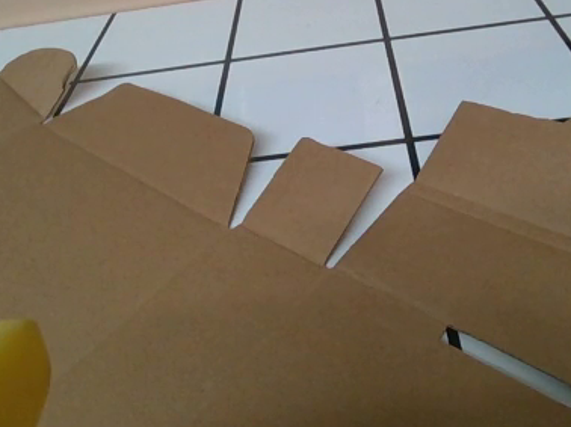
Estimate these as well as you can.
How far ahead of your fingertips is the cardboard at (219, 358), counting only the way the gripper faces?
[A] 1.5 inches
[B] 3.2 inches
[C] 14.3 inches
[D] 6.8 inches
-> [B] 3.2 inches
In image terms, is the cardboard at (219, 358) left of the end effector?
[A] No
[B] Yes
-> [B] Yes
